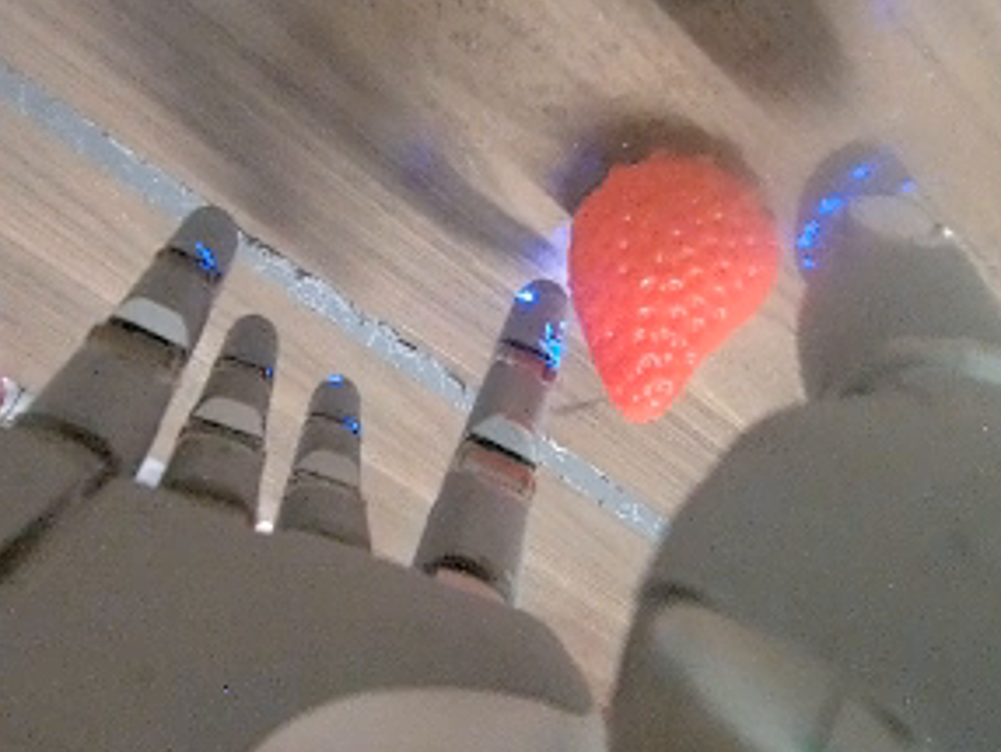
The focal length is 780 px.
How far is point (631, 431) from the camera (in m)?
0.258
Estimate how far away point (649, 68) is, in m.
0.147
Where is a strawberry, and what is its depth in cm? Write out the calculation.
Position in the image: (670, 281)
Endpoints: (582, 206), (730, 339)
Span in pixels = √((730 − 582)² + (339 − 206)²) = 199 px
True span ≈ 3.6 cm
Distance = focal length × true span ÷ span in pixels = 780 × 3.6 ÷ 199 = 14.1 cm
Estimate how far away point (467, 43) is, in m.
0.156
